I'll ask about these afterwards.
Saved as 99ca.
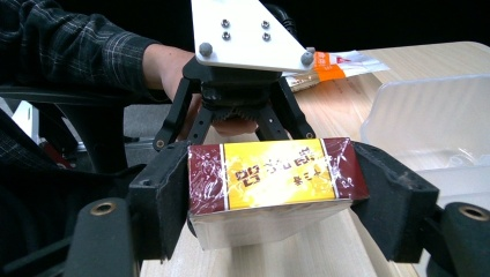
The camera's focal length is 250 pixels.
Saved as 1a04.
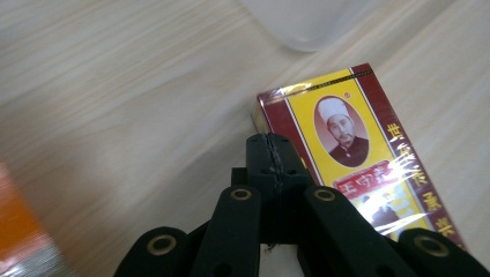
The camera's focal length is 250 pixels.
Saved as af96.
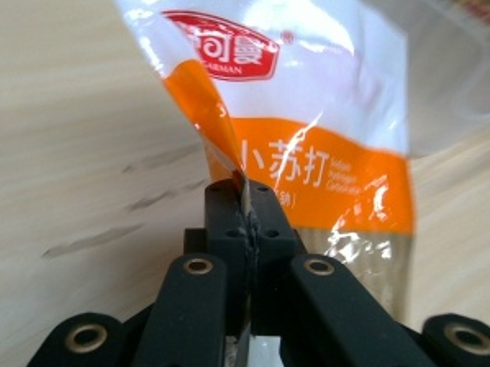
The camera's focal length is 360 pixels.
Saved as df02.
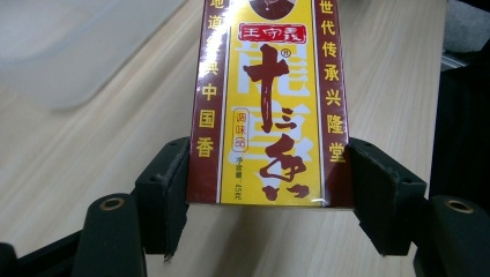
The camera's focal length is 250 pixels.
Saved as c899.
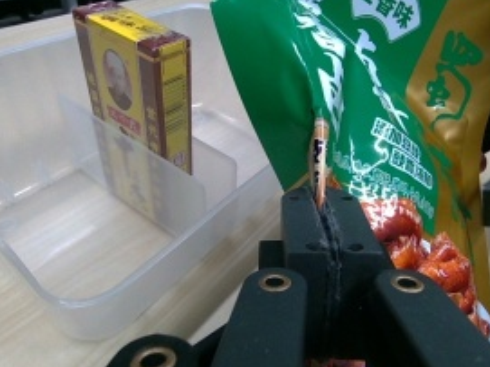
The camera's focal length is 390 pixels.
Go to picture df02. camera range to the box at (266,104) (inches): 4
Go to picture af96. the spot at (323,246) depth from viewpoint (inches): 6
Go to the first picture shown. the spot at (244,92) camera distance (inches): 7
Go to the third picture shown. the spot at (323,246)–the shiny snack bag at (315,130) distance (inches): 2
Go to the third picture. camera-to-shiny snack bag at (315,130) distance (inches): 6
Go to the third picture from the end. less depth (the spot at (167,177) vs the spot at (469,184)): spot at (167,177)
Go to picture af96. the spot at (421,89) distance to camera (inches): 13
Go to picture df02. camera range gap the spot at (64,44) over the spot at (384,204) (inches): 4
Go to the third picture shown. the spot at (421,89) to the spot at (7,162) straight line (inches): 13
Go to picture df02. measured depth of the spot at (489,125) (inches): 11
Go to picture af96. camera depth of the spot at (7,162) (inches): 7
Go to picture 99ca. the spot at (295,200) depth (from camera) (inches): 3
